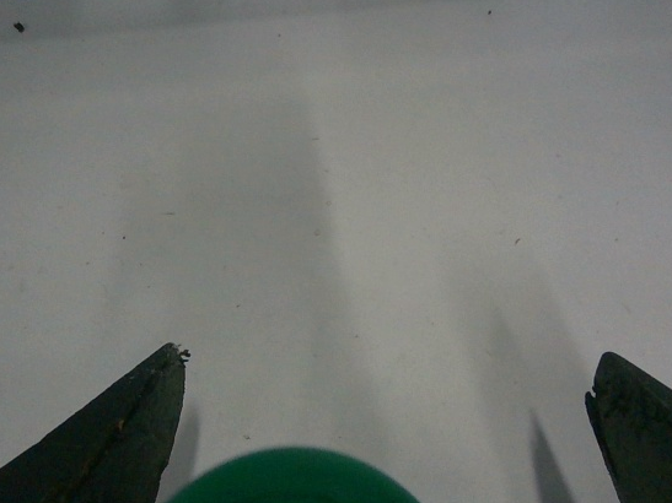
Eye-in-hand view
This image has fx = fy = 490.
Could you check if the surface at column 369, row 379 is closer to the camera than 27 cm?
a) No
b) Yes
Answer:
b
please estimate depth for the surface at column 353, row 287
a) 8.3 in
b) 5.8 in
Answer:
b
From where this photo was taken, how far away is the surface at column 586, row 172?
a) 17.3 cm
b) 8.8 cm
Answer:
a
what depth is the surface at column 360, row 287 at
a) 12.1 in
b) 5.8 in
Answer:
b
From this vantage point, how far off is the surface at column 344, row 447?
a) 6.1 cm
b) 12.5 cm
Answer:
b
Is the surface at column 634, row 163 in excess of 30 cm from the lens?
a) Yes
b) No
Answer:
b
